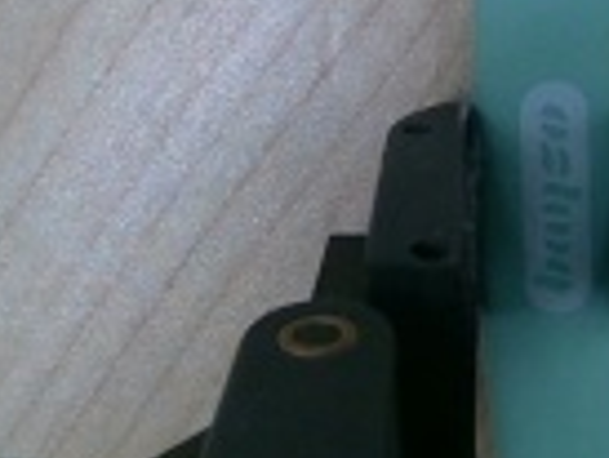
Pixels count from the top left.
the depth at the spot at pixel (64, 375)? Round it.
Answer:
12 cm.
Which is farther away in this picture, the spot at pixel (606, 229) or the spot at pixel (140, 451)?
Answer:
The spot at pixel (140, 451).
Let me know the depth of the spot at pixel (220, 206). Round it.
Answer:
11 cm.
The spot at pixel (135, 349) is how far from the camera? Round it.
Answer:
12 cm.
Can you tell how far the spot at pixel (77, 113) is from the camera? Round it.
Answer:
11 cm.
So how far away from us is the spot at pixel (286, 255) in this picture? Round it.
Answer:
11 cm.
